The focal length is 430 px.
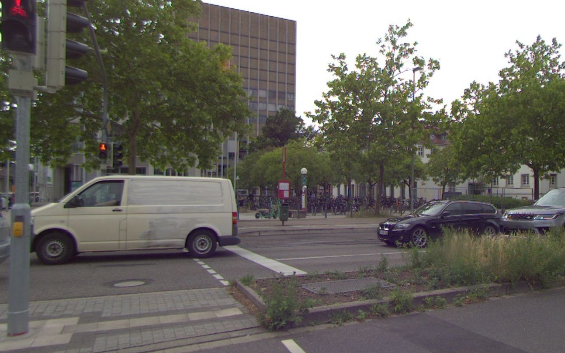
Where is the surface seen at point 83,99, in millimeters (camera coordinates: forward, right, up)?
(23546, -9985, 3741)

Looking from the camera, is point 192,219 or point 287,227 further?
point 287,227

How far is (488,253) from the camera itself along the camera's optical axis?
6294 millimetres

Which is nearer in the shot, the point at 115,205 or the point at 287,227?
the point at 115,205

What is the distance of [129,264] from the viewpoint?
33.2 ft

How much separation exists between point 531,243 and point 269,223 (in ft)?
42.5

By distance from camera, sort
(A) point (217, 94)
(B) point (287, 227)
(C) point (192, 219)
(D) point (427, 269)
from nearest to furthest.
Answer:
(D) point (427, 269), (C) point (192, 219), (B) point (287, 227), (A) point (217, 94)

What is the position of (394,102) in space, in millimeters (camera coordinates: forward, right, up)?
(28596, 7640, 4846)

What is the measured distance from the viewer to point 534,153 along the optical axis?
25.8 metres

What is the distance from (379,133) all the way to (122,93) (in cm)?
1271

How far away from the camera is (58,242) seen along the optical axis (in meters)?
9.79

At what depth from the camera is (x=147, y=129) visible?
23868 mm

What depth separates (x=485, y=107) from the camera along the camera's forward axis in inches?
1098

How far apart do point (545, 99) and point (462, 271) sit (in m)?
25.3

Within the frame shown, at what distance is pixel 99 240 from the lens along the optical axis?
1002cm

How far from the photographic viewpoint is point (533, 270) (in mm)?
6142

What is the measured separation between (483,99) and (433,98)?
5314 mm

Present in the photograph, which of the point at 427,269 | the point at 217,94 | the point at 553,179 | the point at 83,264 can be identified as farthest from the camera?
the point at 553,179

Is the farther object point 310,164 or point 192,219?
point 310,164

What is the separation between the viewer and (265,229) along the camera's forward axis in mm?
16658

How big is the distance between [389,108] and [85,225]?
63.7 ft

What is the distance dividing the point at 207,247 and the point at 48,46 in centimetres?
665

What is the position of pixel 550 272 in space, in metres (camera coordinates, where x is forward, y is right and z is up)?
(6.26, 4.22, -1.45)
